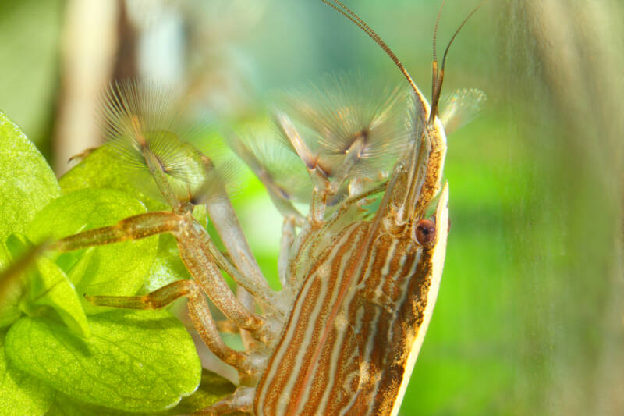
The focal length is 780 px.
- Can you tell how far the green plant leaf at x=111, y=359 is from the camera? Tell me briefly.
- That's 2.5 inches.
